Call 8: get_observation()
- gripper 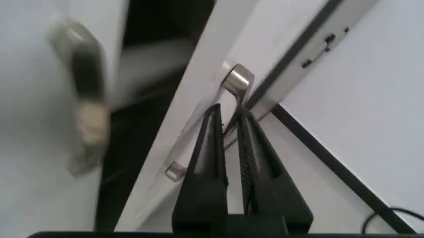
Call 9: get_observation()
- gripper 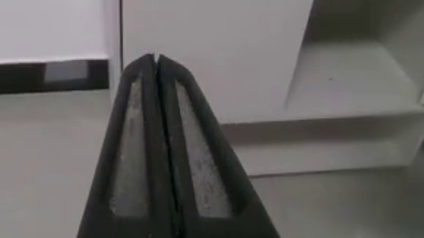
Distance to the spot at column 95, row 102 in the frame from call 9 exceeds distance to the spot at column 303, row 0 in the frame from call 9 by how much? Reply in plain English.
0.30 m, approximately.

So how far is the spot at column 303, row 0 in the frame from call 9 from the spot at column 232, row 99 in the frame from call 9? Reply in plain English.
I'd say 0.19 m.

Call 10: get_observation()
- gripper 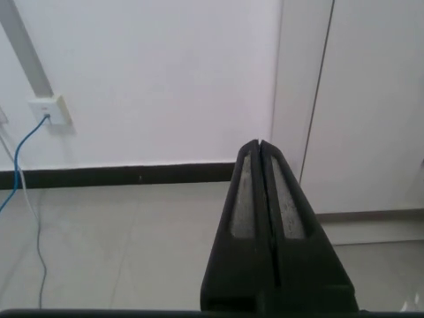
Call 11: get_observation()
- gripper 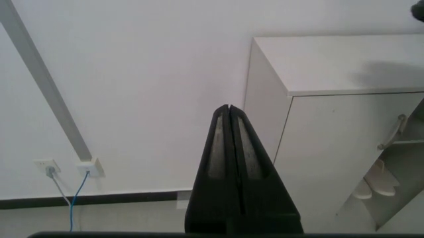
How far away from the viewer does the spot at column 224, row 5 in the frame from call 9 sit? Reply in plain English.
0.65 m from the camera.

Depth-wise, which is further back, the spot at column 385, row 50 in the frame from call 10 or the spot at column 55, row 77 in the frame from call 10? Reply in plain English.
The spot at column 55, row 77 in the frame from call 10 is further.

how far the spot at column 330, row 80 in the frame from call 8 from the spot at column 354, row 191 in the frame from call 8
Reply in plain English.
I'd say 0.67 m.

